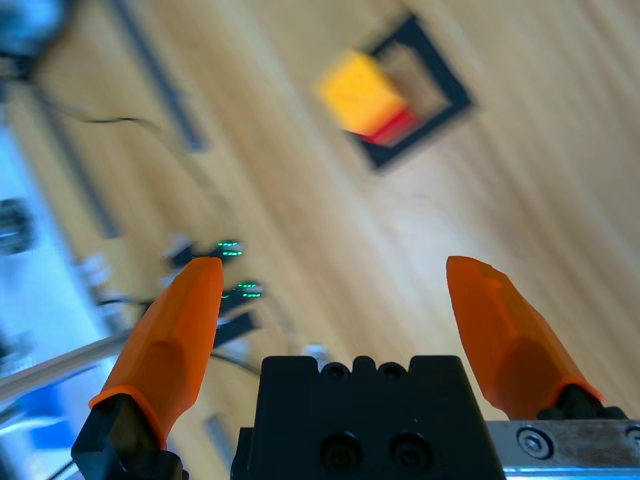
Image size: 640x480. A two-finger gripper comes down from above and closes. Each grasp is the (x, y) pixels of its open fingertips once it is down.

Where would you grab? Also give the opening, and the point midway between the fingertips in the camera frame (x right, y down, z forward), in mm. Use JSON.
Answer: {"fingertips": [[336, 125], [398, 71]], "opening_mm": 68, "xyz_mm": [39, -126, 332]}

